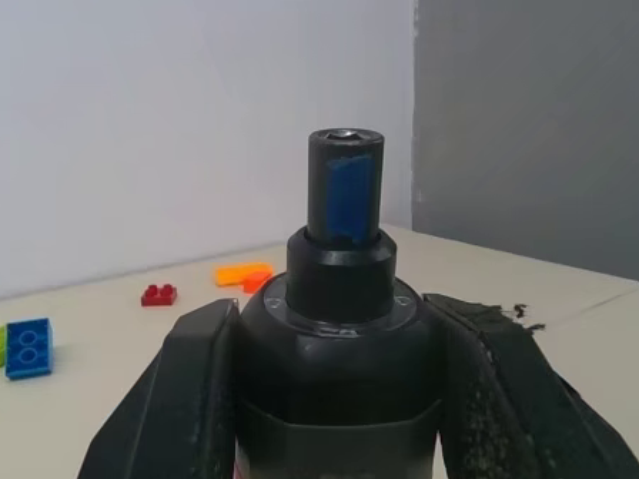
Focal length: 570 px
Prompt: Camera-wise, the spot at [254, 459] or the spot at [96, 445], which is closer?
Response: the spot at [96, 445]

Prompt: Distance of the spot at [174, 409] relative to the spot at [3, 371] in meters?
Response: about 0.432 m

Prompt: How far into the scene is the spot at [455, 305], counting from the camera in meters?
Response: about 0.092 m

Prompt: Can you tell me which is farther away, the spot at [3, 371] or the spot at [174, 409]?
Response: the spot at [3, 371]

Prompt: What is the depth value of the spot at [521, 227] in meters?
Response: about 0.776 m

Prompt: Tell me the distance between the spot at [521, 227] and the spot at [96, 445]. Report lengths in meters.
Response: about 0.772 m

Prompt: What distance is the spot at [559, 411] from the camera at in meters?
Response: about 0.065 m

